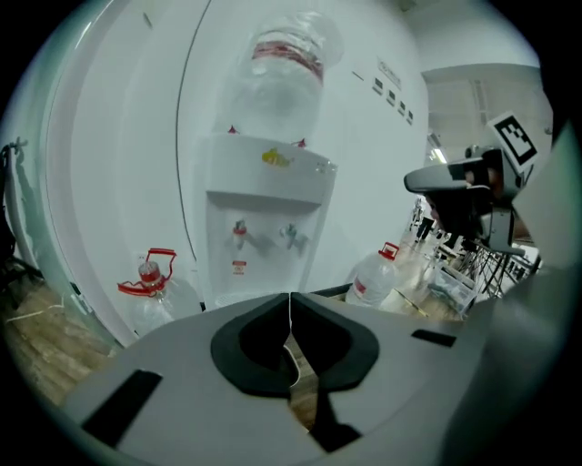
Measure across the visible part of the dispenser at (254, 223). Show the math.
Physical size ~ 27.1 cm
Endpoints: (200, 221), (322, 226)
Size in the image = sqrt((322 - 200)**2 + (226 - 221)**2) = 122 px
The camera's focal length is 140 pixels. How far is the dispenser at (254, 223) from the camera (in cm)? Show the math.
Depth = focal length * physical size / size in the image = 140 * 27.1 / 122 = 31.1 cm
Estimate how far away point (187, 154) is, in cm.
35.5
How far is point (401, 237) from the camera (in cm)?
106.7
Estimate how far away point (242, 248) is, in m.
0.312
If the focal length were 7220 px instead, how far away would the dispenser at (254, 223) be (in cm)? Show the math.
Depth = focal length * physical size / size in the image = 7220 * 27.1 / 122 = 1603.8 cm
